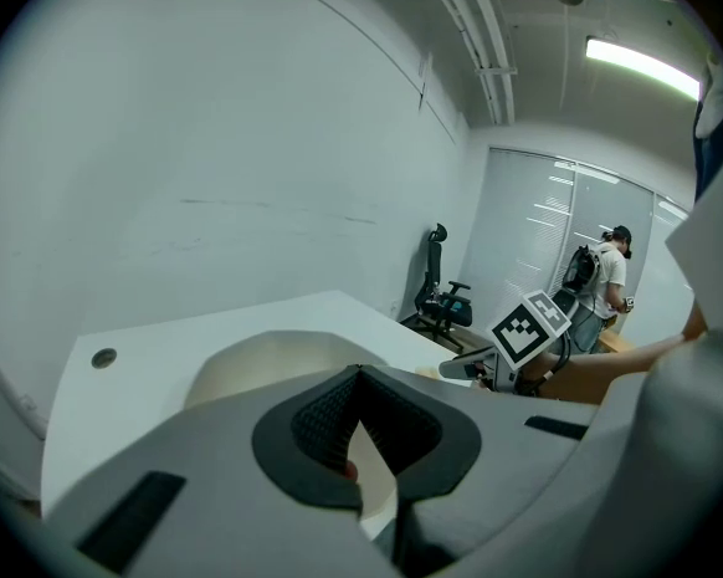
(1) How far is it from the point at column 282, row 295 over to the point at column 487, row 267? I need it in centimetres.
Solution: 259.5 centimetres
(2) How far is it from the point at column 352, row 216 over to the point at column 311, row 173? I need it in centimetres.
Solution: 34.4 centimetres
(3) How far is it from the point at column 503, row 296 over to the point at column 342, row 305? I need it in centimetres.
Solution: 253.0 centimetres
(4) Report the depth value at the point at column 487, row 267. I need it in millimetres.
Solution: 2322 millimetres
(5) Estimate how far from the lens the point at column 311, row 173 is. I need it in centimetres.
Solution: 74.1 centimetres
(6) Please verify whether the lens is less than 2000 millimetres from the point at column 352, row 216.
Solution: Yes
